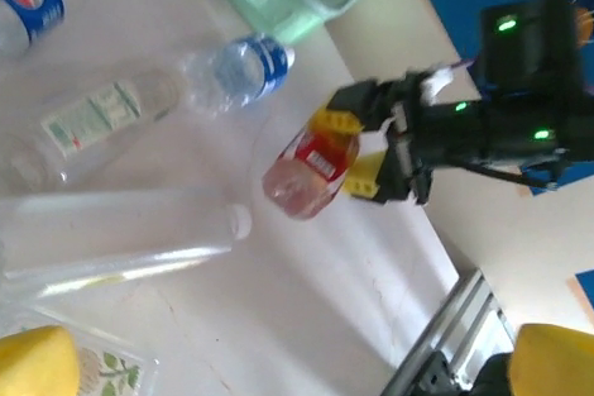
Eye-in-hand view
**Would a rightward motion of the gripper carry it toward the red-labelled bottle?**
yep

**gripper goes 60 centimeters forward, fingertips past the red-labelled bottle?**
yep

